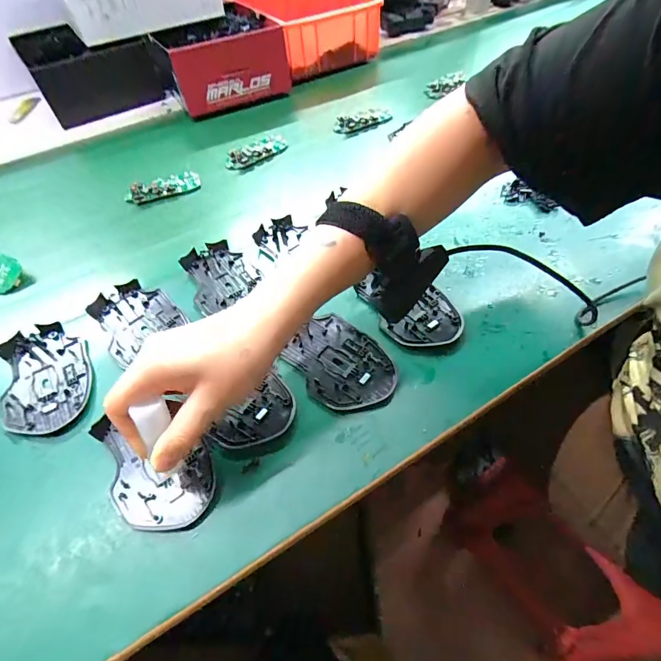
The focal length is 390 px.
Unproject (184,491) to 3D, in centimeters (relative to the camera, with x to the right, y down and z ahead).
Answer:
(-10.8, 12.0, 28.2)

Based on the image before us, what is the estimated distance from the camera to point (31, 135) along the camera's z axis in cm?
70.9

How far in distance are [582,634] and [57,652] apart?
802 mm

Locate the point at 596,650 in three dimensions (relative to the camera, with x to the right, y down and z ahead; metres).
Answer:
(0.449, 0.542, 0.609)

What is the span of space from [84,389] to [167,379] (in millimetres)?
161

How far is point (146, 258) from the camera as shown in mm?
458

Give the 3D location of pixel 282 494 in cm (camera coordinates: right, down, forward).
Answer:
(-3.5, 12.3, 28.2)

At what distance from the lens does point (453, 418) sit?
1.034 feet

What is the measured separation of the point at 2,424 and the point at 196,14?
0.721 meters

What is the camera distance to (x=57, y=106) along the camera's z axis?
26.46 inches

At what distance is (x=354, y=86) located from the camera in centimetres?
74.8

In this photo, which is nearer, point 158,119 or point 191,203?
point 191,203

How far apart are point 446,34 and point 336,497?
1049mm

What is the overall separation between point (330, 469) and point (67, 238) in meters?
0.456

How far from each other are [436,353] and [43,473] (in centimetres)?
33.8

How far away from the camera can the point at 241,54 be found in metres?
0.646

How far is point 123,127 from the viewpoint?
681 mm

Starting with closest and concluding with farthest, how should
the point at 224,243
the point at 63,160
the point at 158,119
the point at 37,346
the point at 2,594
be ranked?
1. the point at 2,594
2. the point at 37,346
3. the point at 224,243
4. the point at 63,160
5. the point at 158,119

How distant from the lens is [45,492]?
29.4 cm

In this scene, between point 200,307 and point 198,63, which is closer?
point 200,307

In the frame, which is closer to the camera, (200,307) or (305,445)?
(305,445)

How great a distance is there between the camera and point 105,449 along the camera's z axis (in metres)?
0.305

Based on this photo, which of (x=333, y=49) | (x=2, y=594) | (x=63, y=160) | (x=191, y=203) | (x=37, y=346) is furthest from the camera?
(x=333, y=49)
